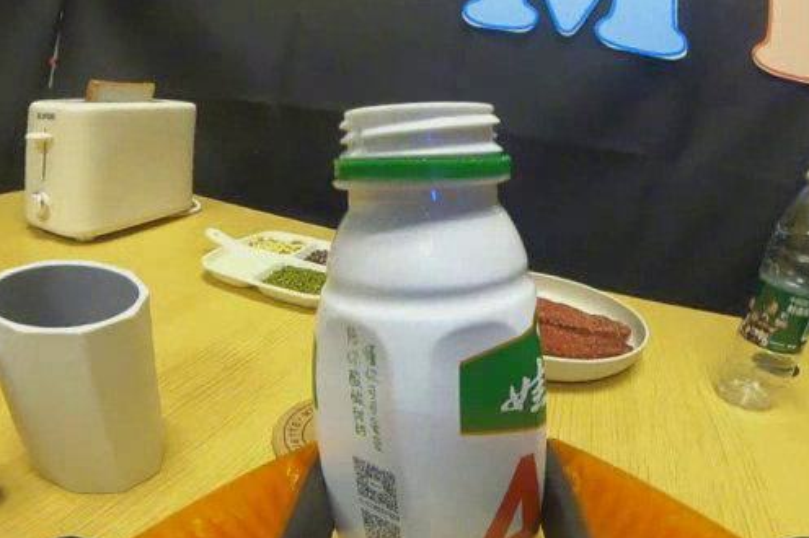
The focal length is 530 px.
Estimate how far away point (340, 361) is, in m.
0.104
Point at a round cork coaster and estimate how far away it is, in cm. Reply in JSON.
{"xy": [296, 424], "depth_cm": 25.0}
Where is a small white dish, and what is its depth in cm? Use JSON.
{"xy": [571, 294], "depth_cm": 51.9}
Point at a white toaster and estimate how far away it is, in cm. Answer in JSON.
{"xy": [108, 147], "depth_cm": 49.0}
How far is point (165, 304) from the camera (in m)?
0.390
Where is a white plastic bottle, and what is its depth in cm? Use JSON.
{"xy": [426, 318], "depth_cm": 9.6}
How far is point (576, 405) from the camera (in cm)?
35.7
